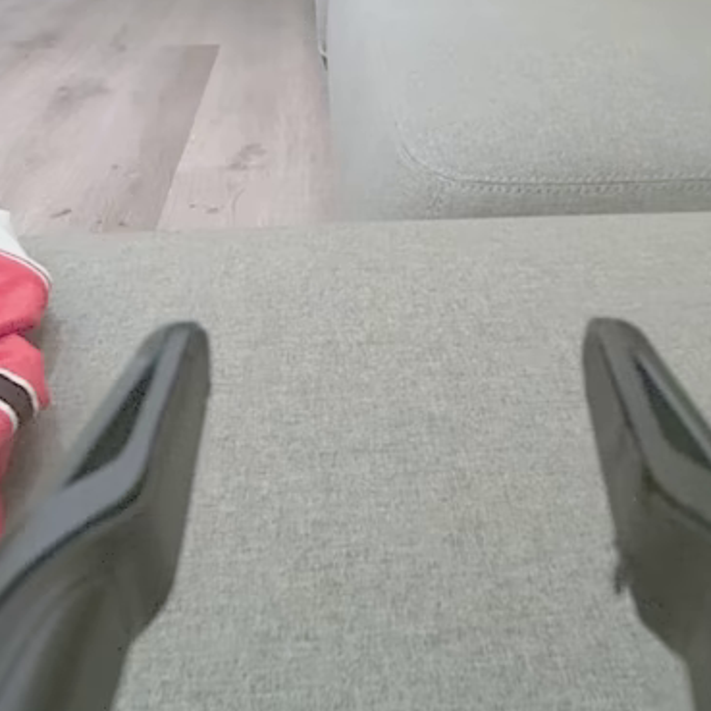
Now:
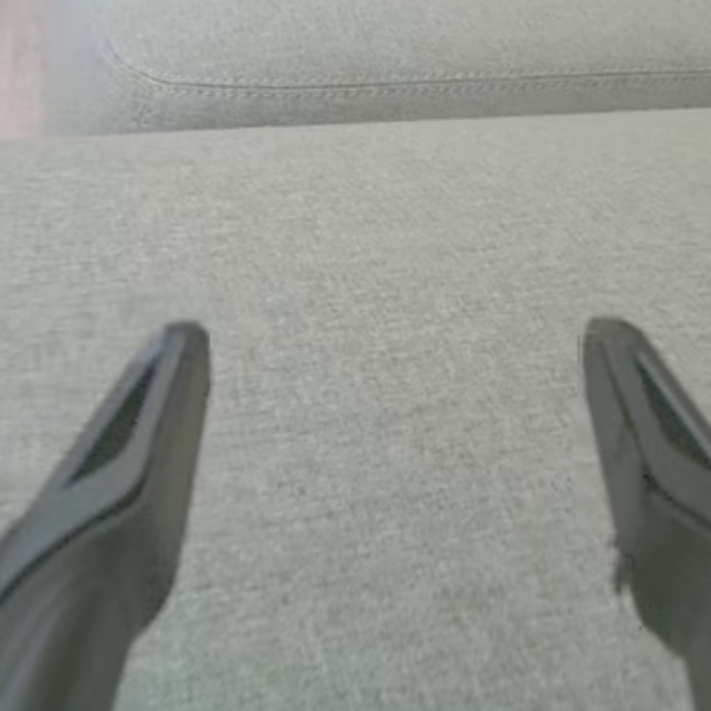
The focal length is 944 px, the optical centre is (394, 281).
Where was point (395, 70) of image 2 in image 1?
[639, 171]
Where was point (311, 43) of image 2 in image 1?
[570, 149]
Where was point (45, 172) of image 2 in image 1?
[402, 245]
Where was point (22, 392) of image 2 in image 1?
[427, 372]
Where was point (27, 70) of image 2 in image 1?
[299, 162]
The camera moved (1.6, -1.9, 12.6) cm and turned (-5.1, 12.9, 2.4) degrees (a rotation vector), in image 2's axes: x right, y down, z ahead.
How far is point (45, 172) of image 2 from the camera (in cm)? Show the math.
In image 1: (402, 245)
Lens distortion: small
With the camera's turn undone = (402, 245) rotated by (5.1, -12.9, -2.4) degrees = (182, 162)
Disparity in x = 182 - 45 = 137 px
Pixels from centre = 182 - 394 = -212 px
Depth = (focal length * move right - pixels from centre * move ahead) / disparity = (944 * 1.6 - (-212) * 12.6) / 137 = (1510.4 - (-2671.2)) / 137 = 4181.6 / 137 = 30.5 cm
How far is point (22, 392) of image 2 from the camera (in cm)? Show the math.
In image 1: (427, 372)
Lens distortion: small
With the camera's turn undone = (427, 372) rotated by (5.1, -12.9, -2.4) degrees = (215, 291)
Disparity in x = 215 - 22 = 193 px
Pixels from centre = 215 - 394 = -179 px
Depth = (focal length * move right - pixels from centre * move ahead) / disparity = (944 * 1.6 - (-179) * 12.6) / 193 = (1510.4 - (-2255.4)) / 193 = 3765.8 / 193 = 19.5 cm
